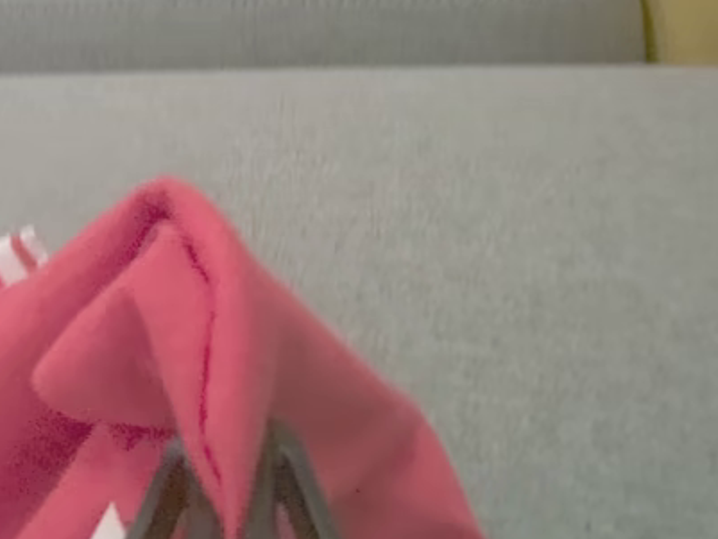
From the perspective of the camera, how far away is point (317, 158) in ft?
0.998

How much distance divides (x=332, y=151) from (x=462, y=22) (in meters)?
0.243

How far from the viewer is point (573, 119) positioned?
0.330 metres

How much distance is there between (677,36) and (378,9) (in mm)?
173

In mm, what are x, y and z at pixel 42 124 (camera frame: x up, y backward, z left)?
(56, -330, 120)

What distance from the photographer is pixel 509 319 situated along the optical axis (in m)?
0.241

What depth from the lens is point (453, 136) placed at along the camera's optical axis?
12.50 inches

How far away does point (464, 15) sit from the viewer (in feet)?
1.712

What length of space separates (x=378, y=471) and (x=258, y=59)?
41.3 cm

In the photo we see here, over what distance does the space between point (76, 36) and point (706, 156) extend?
361mm

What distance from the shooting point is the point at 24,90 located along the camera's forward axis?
1.165 ft

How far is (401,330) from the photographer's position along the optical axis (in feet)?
0.779

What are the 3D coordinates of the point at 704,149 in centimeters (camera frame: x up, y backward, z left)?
(3.8, -31.4, -11.1)

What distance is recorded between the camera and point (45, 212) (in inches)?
10.97

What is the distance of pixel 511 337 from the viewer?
9.31 inches

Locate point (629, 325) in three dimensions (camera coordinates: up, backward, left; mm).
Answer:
(-15, -242, -69)
